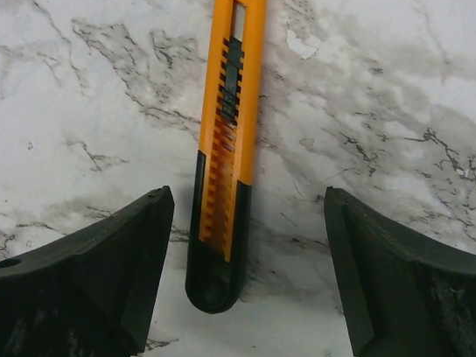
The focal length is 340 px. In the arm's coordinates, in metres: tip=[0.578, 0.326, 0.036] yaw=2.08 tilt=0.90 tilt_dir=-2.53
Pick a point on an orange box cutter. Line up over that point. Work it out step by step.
Orange box cutter: at (217, 254)
Spot straight below the gripper: (246, 197)
Error right in the picture ≈ -0.012 m
Error up in the picture ≈ -0.024 m
Picture right, in the arm's axes = (cos(yaw), sin(yaw)) = (cos(2.08), sin(2.08)) = (-0.487, 0.873)
Picture up, in the arm's axes = (-sin(yaw), cos(yaw)) = (-0.873, -0.487)
Move = error right · picture right + error up · picture up = -0.012 · (-0.487, 0.873) + (-0.024) · (-0.873, -0.487) = (0.027, 0.001) m
Target = tip + move = (0.578, 0.326) + (0.027, 0.001) = (0.605, 0.327) m
Length of the move = √(0.027² + 0.001²) = 0.027 m
Lined up before moving (within 0.02 m)? 0.027 ≥ 0.02, so no
